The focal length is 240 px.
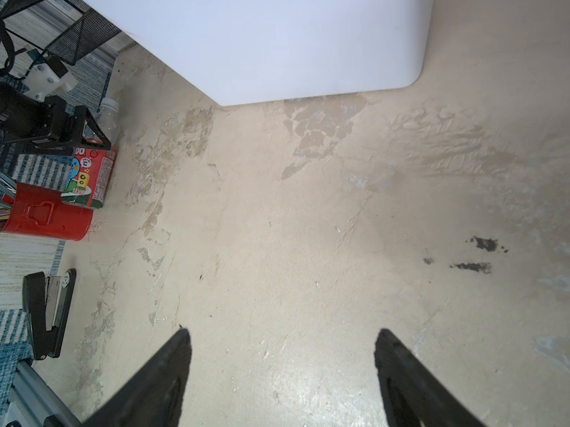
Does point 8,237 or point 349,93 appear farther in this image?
point 8,237

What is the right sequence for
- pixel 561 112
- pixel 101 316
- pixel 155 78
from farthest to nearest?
pixel 155 78 → pixel 101 316 → pixel 561 112

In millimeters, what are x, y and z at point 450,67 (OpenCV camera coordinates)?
(146, -120, 212)

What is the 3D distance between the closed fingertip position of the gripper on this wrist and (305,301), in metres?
0.144

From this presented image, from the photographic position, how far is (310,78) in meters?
0.244

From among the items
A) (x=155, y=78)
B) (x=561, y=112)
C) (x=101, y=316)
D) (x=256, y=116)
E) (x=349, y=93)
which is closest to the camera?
(x=561, y=112)

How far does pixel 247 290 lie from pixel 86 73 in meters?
0.712

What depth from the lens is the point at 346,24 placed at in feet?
0.575

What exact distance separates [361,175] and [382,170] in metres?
0.019

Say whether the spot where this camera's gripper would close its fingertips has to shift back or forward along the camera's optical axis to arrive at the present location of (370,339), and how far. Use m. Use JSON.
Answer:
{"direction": "forward", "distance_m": 0.105}

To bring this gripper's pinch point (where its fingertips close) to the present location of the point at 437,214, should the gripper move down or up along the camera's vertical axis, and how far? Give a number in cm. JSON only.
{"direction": "up", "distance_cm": 4.9}

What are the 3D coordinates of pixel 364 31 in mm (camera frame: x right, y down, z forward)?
(59, -126, 178)

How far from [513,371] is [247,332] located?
216 mm

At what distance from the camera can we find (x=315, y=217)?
0.248 m

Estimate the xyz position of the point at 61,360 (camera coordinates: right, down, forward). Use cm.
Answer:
(-41.6, 25.5, 44.5)

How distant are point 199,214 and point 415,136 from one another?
0.904 ft

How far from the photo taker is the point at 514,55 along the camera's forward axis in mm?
190

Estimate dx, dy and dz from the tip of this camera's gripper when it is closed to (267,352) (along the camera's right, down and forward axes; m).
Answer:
(-0.018, 0.081, 0.148)

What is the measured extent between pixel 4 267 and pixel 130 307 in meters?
0.383

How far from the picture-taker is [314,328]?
225mm

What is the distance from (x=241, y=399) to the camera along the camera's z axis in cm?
24.7

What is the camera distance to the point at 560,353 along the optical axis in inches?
5.87

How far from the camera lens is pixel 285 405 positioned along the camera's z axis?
0.735 feet

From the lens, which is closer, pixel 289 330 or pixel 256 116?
pixel 289 330

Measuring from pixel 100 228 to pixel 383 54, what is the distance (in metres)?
0.546

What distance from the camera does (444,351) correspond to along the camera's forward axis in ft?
0.577
